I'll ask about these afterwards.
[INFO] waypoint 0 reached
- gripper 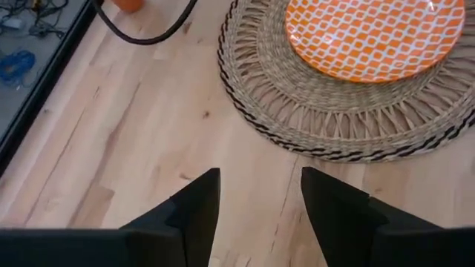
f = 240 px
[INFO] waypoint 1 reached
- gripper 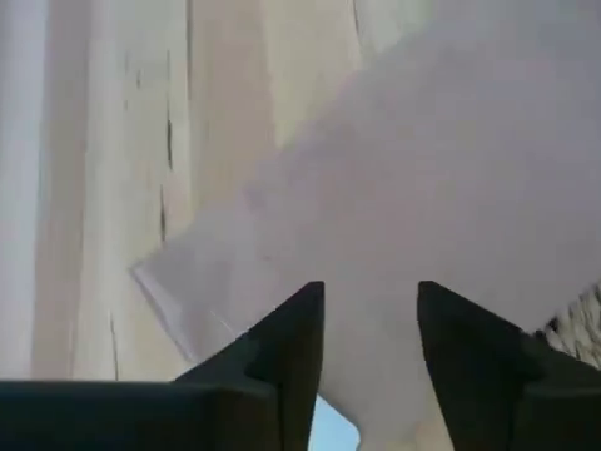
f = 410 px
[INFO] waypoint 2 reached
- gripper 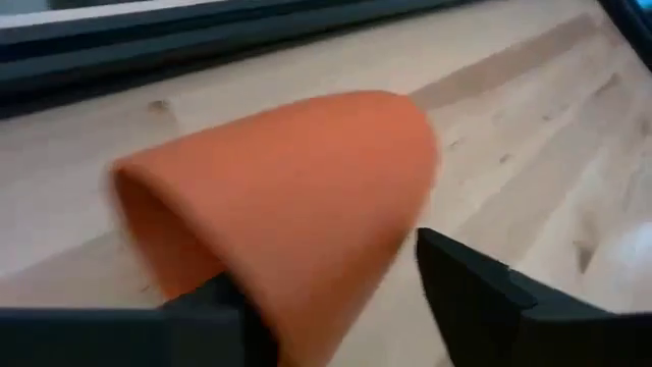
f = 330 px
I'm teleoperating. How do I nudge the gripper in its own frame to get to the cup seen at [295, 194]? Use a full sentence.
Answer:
The move that takes the tool tip to the cup seen at [295, 194], in its own frame, is 0.018m to the left, 0.025m up and 0.018m back.
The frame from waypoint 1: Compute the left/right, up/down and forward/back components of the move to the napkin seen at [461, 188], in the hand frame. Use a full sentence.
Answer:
In the tool frame, the napkin seen at [461, 188] is offset from the fingertips by 0.039m to the right, 0.015m up and 0.064m forward.
